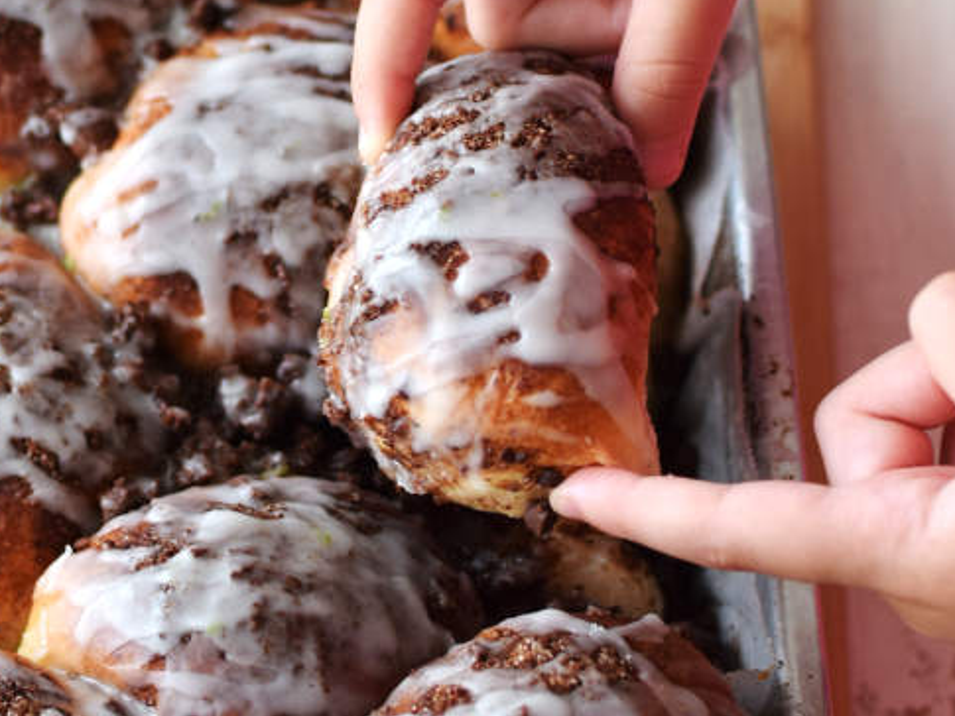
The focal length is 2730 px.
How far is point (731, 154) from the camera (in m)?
0.510
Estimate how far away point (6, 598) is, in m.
0.471
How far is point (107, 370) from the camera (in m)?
0.487
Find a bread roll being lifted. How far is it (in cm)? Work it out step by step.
Pixel: (497, 288)
Endpoints: (477, 504), (520, 52)
Size in the image = √((520 − 477)² + (504 − 52)²) = 454 px
True size ≈ 7.3 cm
Depth = focal length × true size ÷ size in the image = 2730 × 7.3 ÷ 454 = 43.9 cm
